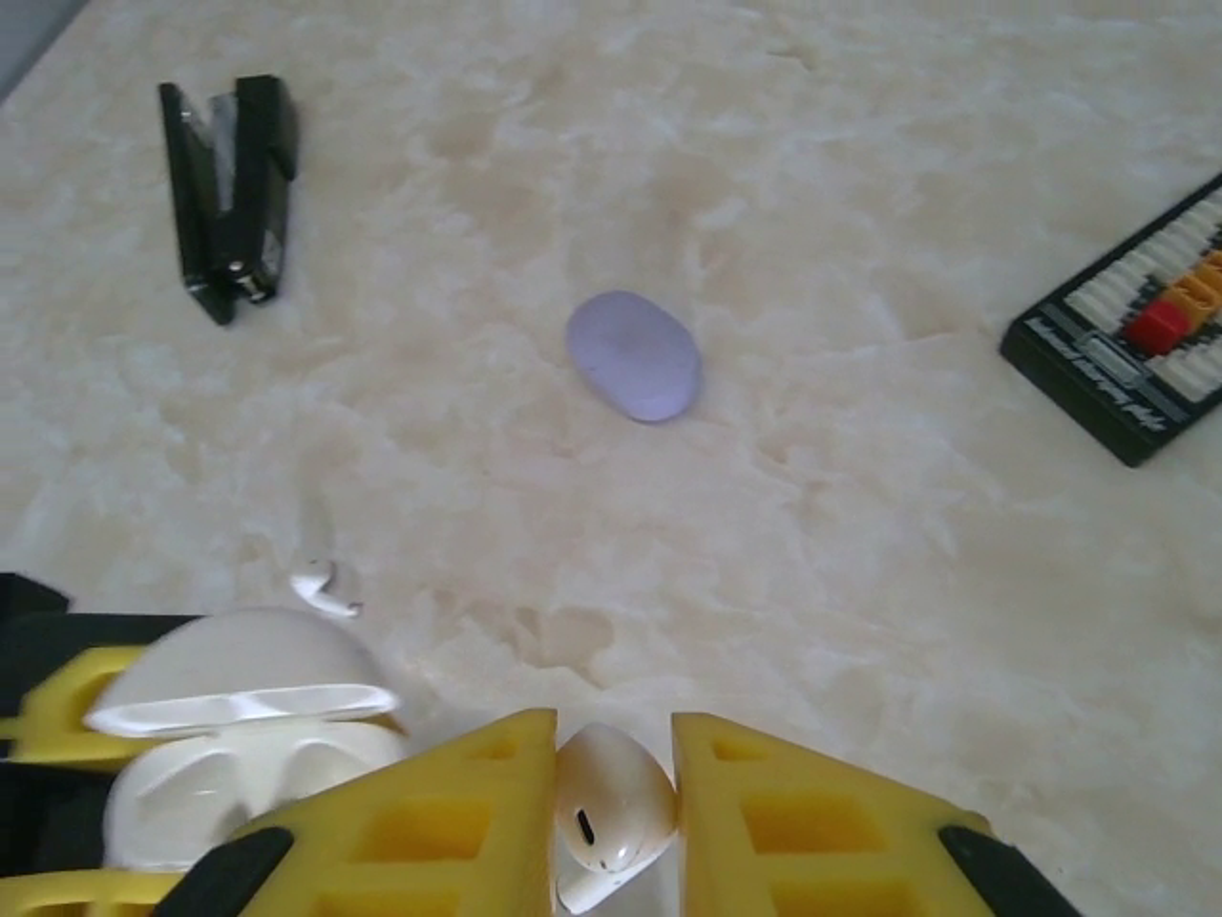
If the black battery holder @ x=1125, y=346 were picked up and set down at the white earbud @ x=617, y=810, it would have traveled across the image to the left.
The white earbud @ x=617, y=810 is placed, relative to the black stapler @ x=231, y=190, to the right in this shot.
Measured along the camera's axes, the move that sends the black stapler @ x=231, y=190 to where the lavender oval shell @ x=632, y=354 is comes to 204 millimetres to the right, 98 millimetres down and 87 millimetres back.
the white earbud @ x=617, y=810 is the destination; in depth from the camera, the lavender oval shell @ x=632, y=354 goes closer
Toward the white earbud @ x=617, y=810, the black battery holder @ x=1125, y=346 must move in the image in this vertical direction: down.
